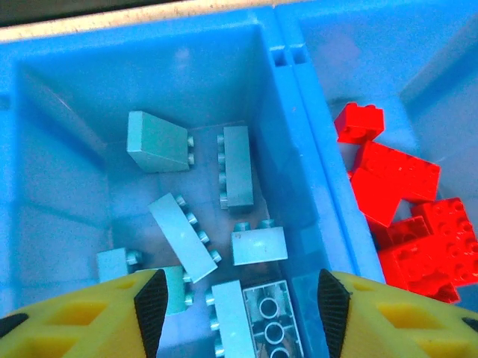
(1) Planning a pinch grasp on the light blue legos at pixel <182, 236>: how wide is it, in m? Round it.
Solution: 0.02m.
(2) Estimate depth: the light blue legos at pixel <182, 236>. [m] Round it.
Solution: 0.20m.
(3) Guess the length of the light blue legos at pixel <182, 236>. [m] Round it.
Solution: 0.06m.
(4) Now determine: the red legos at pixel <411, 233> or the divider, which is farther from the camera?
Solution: The red legos.
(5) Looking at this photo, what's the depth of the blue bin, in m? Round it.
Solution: 0.17m.
